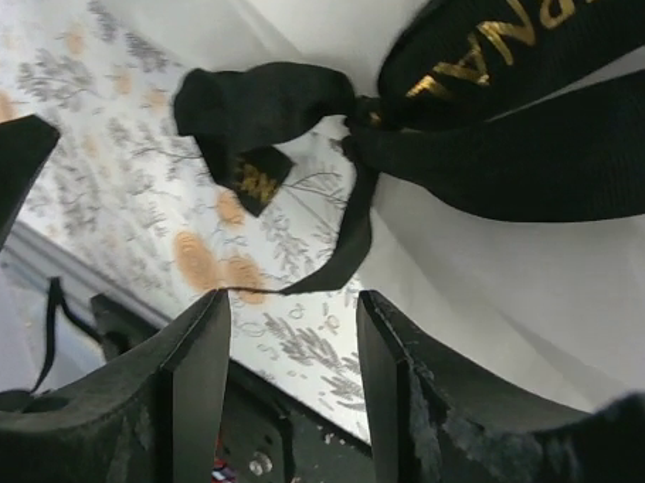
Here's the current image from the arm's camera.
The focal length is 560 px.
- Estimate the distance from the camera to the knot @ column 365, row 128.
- 12.4 centimetres.
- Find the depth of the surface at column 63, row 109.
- 34.1 centimetres.
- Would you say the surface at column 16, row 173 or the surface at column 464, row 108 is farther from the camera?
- The surface at column 16, row 173.
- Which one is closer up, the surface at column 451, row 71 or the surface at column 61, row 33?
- The surface at column 451, row 71.
